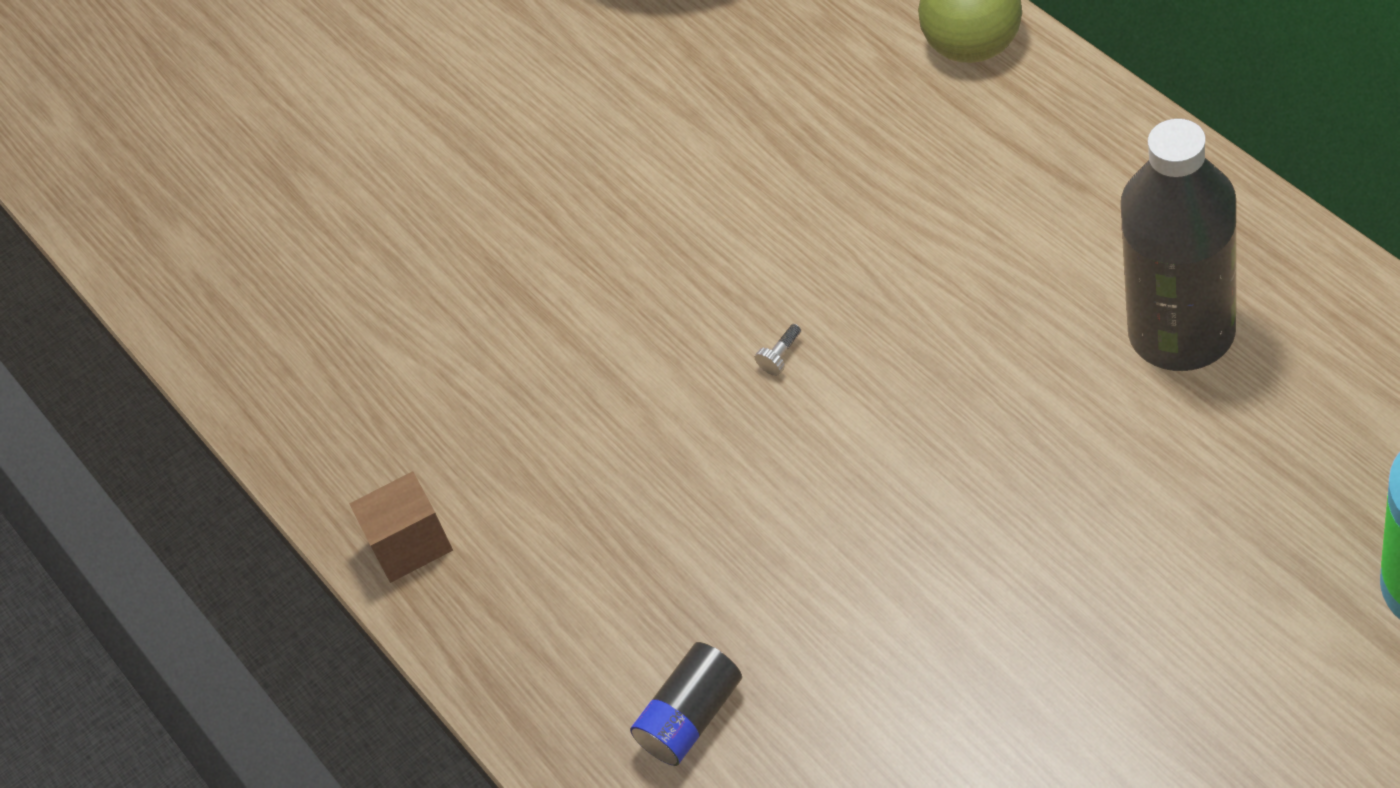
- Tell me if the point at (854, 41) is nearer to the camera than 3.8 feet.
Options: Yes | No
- No
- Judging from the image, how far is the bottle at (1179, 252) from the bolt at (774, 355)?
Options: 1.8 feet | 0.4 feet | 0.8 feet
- 0.8 feet
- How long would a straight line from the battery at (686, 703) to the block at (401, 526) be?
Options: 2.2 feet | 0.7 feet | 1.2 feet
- 0.7 feet
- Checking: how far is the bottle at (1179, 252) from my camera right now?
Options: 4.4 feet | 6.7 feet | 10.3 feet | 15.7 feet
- 4.4 feet
